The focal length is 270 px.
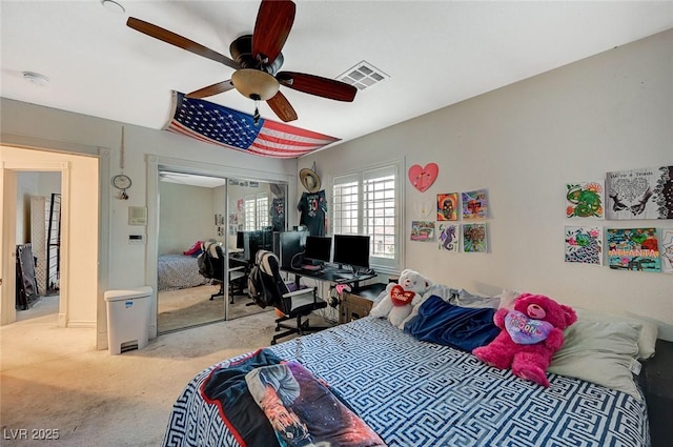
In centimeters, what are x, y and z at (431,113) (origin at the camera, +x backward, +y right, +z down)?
(-275, 98, -113)

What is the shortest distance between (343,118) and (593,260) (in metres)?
2.44

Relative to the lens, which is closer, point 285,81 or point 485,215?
point 285,81

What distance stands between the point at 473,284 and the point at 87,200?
471cm

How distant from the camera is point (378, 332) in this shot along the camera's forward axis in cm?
194

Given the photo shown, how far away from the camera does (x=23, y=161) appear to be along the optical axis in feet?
11.3

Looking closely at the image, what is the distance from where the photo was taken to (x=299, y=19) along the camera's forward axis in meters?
1.53

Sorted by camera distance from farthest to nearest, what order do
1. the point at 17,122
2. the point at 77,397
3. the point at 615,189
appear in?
1. the point at 17,122
2. the point at 77,397
3. the point at 615,189

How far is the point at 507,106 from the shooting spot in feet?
7.32

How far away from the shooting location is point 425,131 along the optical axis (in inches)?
110

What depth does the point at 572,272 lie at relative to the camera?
1913 mm

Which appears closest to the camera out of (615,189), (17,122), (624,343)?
(624,343)

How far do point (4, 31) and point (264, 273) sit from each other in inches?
97.7

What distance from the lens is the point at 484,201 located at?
2.35 m

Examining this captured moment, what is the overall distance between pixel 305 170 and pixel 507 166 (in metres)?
2.75

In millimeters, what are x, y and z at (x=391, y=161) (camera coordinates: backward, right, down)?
(-3121, 643, -722)

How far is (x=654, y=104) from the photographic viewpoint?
163 centimetres

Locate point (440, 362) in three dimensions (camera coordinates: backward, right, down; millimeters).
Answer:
(-1527, 590, 791)

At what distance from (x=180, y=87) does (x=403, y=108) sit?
6.71 feet

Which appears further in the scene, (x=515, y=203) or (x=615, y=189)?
(x=515, y=203)

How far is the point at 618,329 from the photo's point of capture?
1458 millimetres

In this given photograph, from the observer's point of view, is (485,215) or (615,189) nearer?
(615,189)

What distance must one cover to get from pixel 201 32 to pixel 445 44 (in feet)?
5.04
